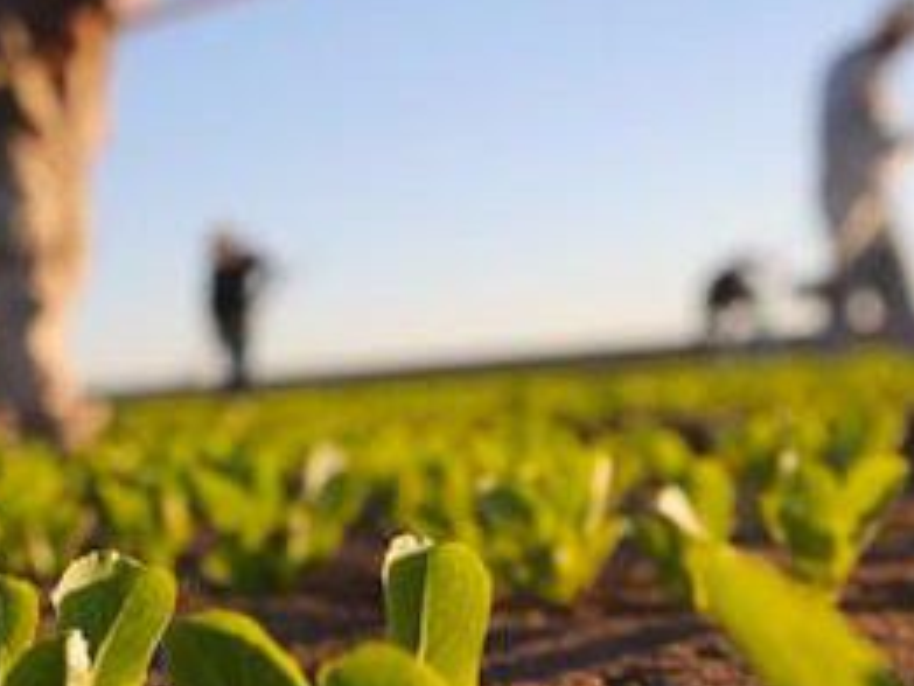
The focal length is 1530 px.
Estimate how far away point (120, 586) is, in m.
1.09
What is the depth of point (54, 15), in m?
3.49
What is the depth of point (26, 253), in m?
3.42
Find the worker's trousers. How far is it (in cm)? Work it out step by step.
Location: (22, 274)
Edges: (19, 428), (22, 131)
Apparent span = √((22 - 19)² + (428 - 131)²) = 297 px
True span ≈ 67.5 cm
Distance from the camera = focal length · true span / apparent span = 1530 · 67.5 / 297 = 347.7 cm
